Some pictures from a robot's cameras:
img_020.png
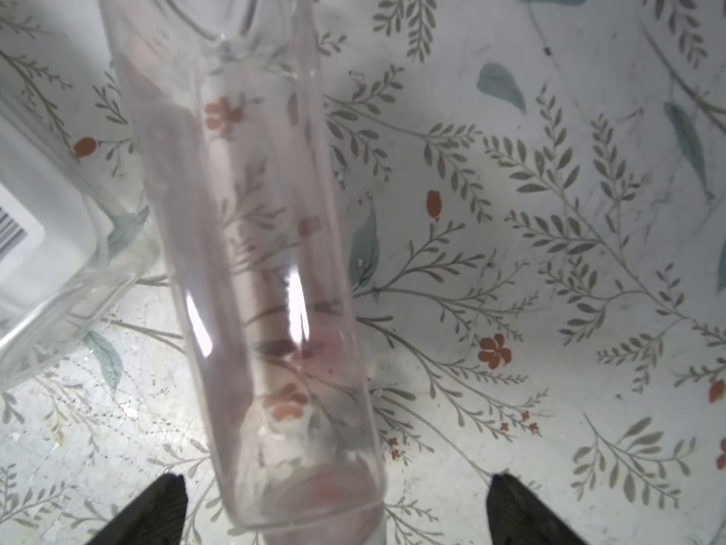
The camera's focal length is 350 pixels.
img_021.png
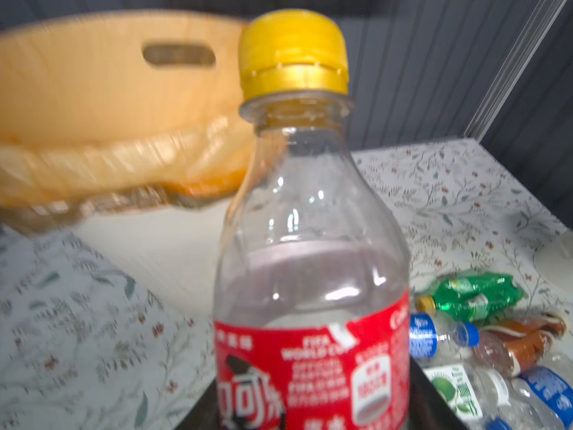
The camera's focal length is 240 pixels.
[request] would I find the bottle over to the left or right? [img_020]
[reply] left
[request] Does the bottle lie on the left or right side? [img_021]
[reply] right
